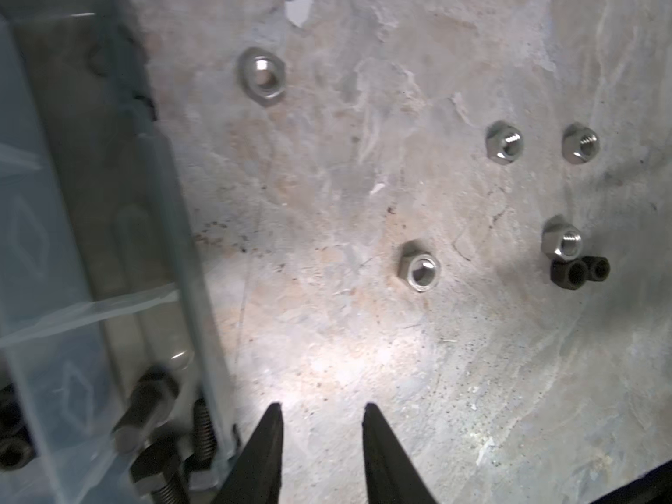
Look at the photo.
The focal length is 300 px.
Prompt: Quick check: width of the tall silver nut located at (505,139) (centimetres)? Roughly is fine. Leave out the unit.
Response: 3

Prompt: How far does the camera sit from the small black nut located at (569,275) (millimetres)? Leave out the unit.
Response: 225

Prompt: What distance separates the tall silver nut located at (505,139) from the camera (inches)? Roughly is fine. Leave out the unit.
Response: 8

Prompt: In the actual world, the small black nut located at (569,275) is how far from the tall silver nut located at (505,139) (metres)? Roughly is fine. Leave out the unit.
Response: 0.11

